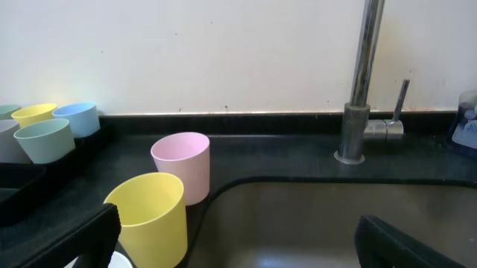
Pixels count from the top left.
**Question:** Project the centers of the pink cup and the faucet onto the image's horizontal axis. Which end of the resulting interval, right or left, comes from the pink cup?
**Answer:** left

**Question:** Turn this photo 90° to the right: does the pink cup end up below or above the faucet?
**Answer:** above

